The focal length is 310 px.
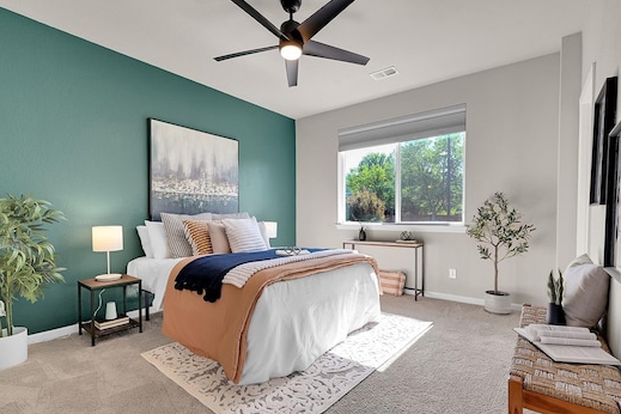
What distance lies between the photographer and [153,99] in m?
3.63

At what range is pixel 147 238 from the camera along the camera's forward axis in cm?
334

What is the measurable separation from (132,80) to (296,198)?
9.99ft

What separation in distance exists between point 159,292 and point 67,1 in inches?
98.8

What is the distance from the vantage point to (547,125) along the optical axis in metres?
3.52

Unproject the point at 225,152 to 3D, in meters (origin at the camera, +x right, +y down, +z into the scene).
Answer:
(-1.19, -0.75, 4.40)

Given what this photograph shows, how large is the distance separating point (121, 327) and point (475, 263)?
3947 mm

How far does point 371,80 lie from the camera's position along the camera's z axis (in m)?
4.09

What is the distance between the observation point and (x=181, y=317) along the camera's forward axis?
2472 mm

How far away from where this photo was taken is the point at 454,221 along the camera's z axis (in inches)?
164

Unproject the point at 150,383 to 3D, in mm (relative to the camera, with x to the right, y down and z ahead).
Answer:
(-1058, 1165, 1982)

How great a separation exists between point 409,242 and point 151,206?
3237 mm

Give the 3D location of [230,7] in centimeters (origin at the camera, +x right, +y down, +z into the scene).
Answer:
(-65, -161, 263)

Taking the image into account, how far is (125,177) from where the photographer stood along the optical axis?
337 cm

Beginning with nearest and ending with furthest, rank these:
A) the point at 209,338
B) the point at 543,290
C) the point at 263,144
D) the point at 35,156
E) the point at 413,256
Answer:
the point at 209,338, the point at 35,156, the point at 543,290, the point at 413,256, the point at 263,144

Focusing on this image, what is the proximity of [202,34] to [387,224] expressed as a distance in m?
3.31

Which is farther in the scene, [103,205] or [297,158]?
[297,158]

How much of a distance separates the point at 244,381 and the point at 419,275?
121 inches

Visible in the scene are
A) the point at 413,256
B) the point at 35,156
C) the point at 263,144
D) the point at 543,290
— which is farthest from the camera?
the point at 263,144

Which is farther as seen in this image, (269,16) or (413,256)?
(413,256)

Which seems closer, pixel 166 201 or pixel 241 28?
pixel 241 28

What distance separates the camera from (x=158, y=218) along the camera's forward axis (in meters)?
3.59

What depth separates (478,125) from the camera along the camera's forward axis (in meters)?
3.94
